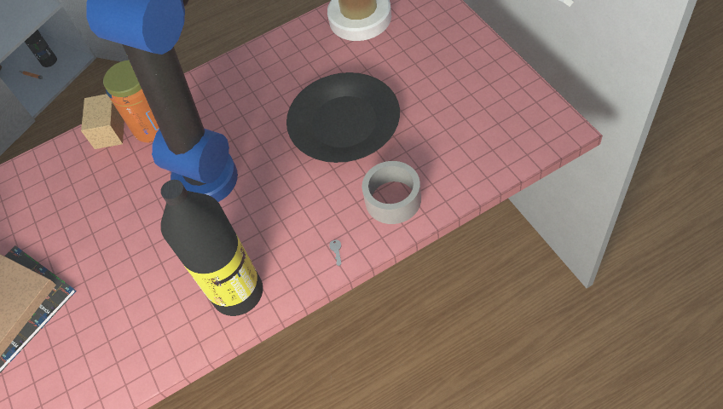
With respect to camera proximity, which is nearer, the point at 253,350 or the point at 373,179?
the point at 373,179

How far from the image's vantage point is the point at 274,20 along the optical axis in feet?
8.385

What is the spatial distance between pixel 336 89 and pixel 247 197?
10.93 inches

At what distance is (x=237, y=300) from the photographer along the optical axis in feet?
3.606

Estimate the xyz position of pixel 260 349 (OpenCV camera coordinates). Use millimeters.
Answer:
(-271, 390, 1888)

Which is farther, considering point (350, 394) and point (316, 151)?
point (350, 394)

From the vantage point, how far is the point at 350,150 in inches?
50.36

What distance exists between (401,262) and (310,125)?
0.749 meters

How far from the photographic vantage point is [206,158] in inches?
46.40

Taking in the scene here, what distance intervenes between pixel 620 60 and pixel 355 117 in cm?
48.4

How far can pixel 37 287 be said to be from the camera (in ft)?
3.860

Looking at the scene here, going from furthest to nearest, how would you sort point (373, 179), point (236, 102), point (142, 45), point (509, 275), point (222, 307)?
point (509, 275) → point (236, 102) → point (373, 179) → point (222, 307) → point (142, 45)

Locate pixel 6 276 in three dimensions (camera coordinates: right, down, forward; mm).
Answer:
(-603, 122, 1196)

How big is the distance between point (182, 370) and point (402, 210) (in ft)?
1.422

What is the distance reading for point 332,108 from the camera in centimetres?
134.3

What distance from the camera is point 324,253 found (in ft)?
3.881

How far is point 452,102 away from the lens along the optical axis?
4.333 feet

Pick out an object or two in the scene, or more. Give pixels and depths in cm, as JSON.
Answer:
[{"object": "plate", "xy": [343, 117], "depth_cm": 132.9}, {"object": "key", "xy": [336, 250], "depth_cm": 118.0}, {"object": "jar", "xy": [130, 100], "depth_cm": 124.9}]
